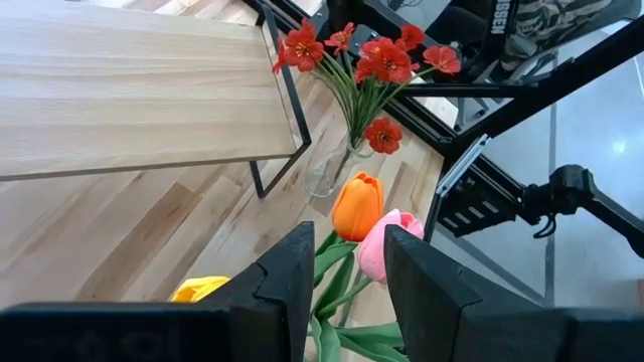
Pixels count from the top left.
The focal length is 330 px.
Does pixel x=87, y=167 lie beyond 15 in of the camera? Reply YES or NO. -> NO
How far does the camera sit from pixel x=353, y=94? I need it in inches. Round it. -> around 15 in
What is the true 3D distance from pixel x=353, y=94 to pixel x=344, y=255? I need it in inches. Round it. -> around 8 in
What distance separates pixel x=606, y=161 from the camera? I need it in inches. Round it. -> around 121 in
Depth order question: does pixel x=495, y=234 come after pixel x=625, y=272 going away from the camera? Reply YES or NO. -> NO
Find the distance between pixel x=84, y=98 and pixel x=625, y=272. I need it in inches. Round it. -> around 135 in
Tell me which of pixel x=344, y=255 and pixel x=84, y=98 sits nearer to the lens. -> pixel x=344, y=255
